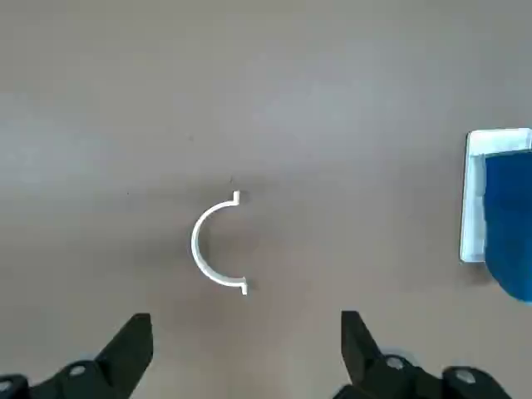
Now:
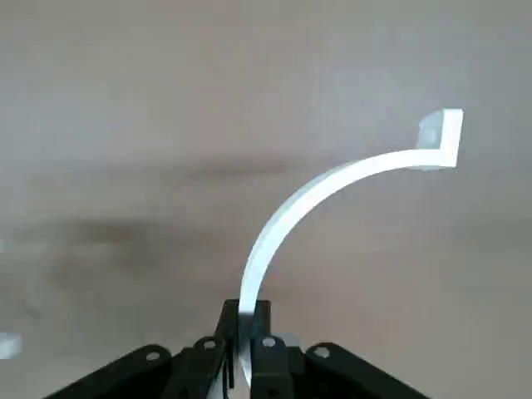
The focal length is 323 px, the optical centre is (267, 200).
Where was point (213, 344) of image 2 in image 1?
on the gripper
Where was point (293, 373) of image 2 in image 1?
on the gripper
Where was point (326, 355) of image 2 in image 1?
on the gripper
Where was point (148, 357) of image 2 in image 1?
on the gripper
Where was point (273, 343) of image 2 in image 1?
on the gripper
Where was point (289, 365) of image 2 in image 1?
on the gripper
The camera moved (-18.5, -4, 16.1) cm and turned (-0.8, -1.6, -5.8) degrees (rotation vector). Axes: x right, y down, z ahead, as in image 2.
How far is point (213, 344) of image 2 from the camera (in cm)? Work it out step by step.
Match in image 1: it moves with the camera, so can't triangulate
Depth by eye: about 10.9 cm
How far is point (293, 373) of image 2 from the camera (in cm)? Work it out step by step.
Match in image 1: it moves with the camera, so can't triangulate
Depth by eye: about 9.7 cm
